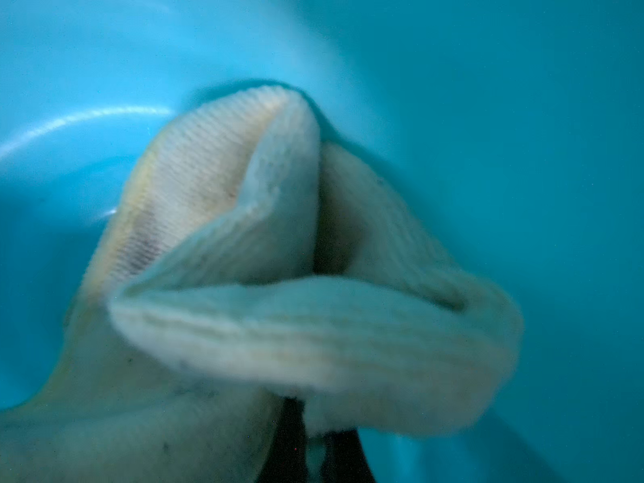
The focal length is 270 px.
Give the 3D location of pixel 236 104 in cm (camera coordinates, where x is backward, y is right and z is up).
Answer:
(-6.5, -2.1, 3.1)

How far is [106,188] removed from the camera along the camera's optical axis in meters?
0.09

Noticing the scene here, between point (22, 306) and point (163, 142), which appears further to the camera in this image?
point (22, 306)

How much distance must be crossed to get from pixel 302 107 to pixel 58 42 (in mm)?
67

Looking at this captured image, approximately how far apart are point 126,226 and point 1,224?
2.03 inches

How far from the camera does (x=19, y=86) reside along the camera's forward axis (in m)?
0.07

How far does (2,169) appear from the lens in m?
0.08

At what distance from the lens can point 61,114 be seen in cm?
7.8

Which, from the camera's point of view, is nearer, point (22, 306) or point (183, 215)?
point (183, 215)

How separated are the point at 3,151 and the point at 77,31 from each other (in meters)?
0.04

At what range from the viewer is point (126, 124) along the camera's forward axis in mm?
82

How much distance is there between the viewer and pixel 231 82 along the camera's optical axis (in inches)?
2.75

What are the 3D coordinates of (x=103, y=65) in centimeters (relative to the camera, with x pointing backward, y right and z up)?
(-7.2, -6.1, 4.5)

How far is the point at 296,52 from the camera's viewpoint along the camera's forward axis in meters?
0.06

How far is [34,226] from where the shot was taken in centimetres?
9.2

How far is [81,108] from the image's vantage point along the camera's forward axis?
78 millimetres

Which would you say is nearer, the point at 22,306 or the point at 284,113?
the point at 284,113

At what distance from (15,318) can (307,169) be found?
126 millimetres

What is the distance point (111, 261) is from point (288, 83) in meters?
0.07

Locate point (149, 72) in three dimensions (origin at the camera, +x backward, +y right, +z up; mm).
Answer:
(-73, -48, 44)

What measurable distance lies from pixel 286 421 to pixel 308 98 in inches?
2.94
